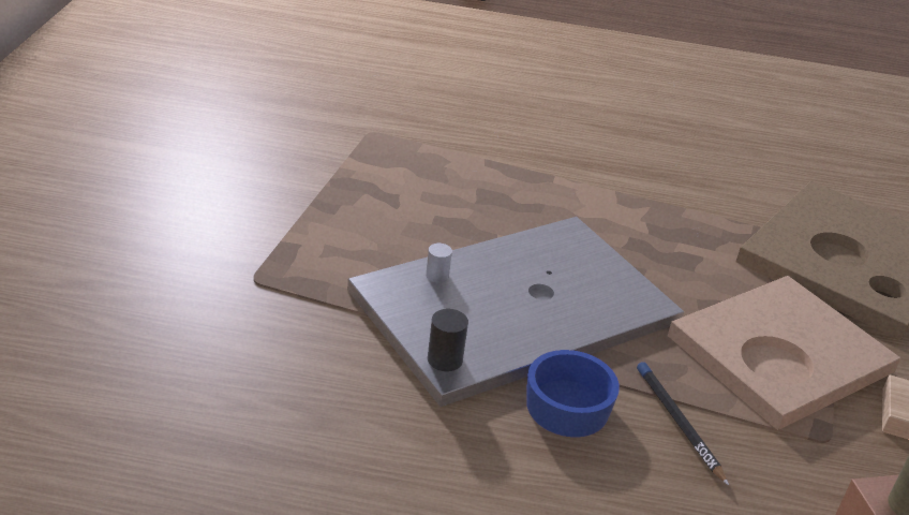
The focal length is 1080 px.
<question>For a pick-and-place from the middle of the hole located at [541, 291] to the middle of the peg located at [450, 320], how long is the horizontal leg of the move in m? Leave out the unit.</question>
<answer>0.10</answer>
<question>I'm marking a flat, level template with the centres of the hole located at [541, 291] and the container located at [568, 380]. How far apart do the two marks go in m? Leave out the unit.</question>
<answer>0.10</answer>
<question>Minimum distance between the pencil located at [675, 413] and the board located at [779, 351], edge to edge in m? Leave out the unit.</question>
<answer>0.04</answer>
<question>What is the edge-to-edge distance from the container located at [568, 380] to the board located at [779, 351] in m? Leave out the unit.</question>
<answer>0.08</answer>
